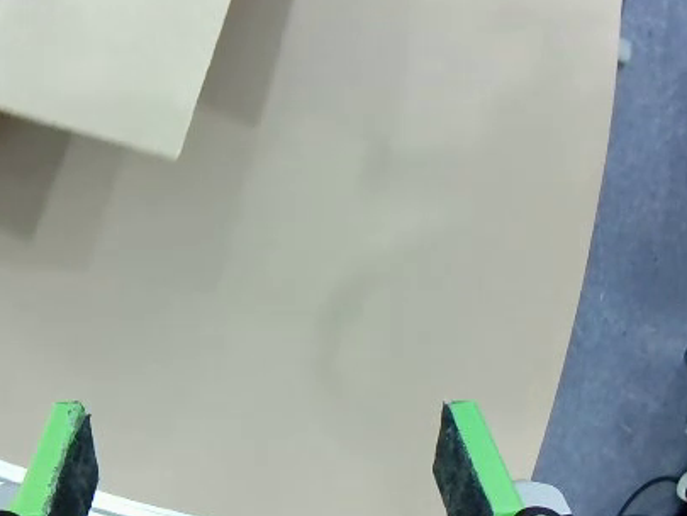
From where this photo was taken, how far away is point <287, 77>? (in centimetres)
That's 42.2 cm.
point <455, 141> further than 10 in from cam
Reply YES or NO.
YES.
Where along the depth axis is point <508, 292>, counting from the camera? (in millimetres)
442 mm.
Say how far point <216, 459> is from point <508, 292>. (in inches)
Somewhere around 9.7 in.
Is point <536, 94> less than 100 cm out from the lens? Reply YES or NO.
YES.
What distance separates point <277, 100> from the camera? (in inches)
Estimated at 16.6 in.
